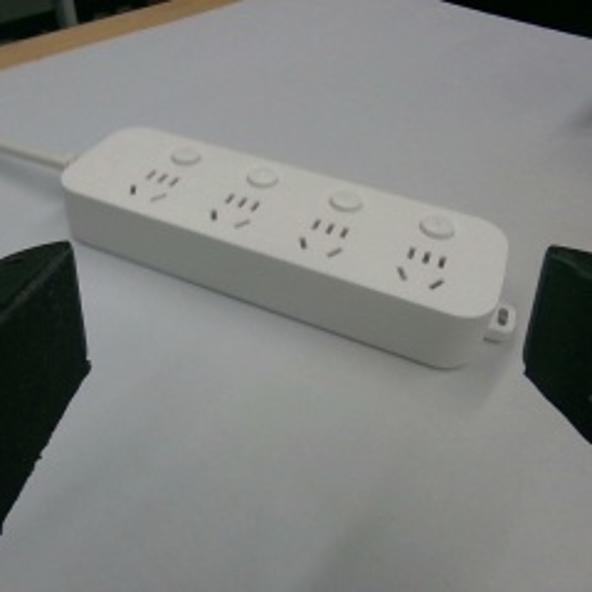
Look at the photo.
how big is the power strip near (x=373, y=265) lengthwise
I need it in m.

0.218 m

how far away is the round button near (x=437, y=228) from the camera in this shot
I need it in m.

0.235 m

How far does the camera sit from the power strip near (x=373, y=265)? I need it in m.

0.218 m

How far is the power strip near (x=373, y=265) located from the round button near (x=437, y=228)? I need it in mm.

40 mm

